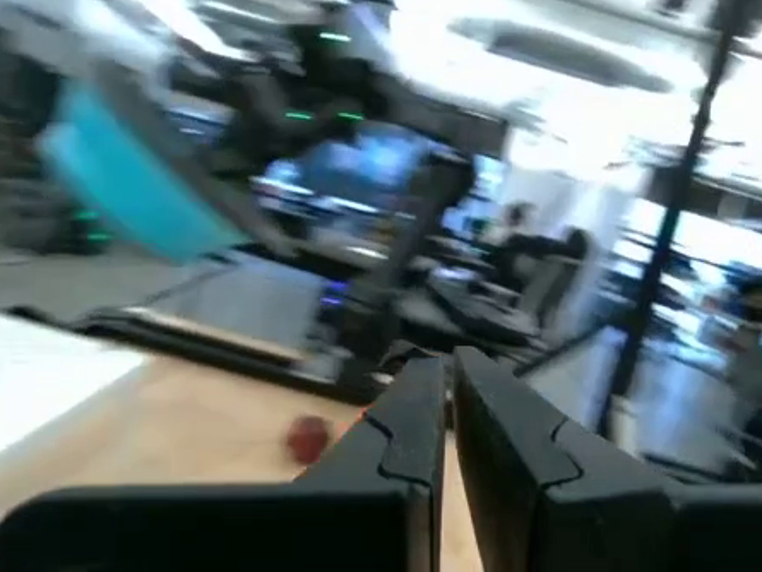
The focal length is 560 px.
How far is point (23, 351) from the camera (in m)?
0.318
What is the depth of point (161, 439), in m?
0.534
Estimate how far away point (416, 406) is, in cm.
7.9
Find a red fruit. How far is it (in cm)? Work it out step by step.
Pixel: (310, 434)
Opposite edges: (296, 461), (317, 418)
Size in pixels = sqrt((317 - 296)^2 + (461 - 418)^2) = 48 px
True size ≈ 4.7 cm
Distance from the camera = focal length * true size / size in pixels = 560 * 4.7 / 48 = 54.8 cm
